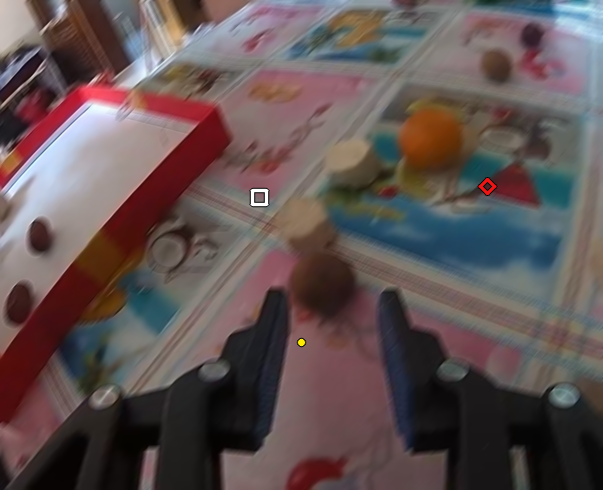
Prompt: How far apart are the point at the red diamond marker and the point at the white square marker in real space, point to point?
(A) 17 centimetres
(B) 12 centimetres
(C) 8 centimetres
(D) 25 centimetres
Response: B

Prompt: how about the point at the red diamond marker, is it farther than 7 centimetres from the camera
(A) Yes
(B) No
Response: A

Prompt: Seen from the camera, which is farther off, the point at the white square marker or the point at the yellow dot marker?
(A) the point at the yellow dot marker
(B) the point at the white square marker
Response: B

